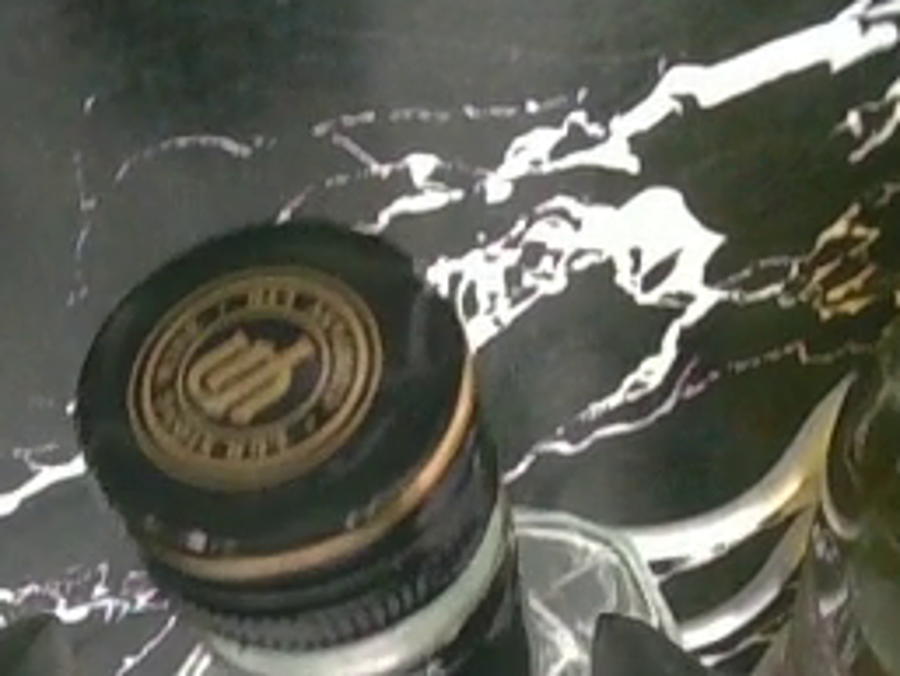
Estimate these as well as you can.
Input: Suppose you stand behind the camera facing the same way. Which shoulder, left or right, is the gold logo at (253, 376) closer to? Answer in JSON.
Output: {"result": "left"}
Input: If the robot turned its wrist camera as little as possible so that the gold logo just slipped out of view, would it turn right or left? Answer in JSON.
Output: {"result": "right"}
